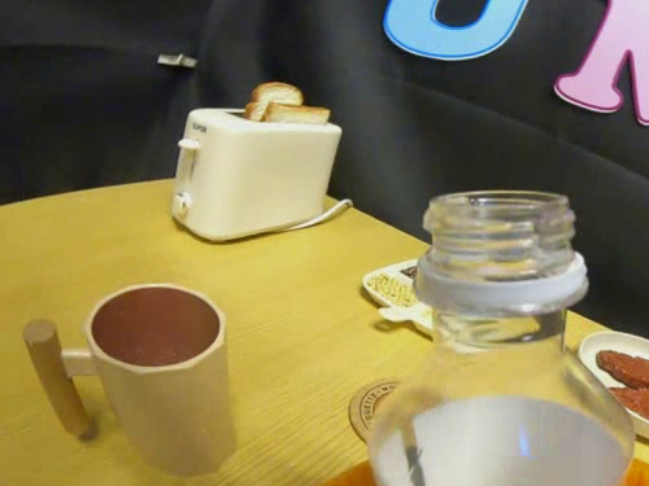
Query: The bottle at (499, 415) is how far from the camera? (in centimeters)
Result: 7.1 centimeters
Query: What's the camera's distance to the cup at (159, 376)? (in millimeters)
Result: 172 millimeters
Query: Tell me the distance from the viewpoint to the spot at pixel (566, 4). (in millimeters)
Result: 516 millimeters
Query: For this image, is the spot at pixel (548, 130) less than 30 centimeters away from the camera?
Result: No
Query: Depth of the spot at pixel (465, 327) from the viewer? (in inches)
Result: 3.0 inches
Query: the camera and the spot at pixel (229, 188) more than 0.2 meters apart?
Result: Yes
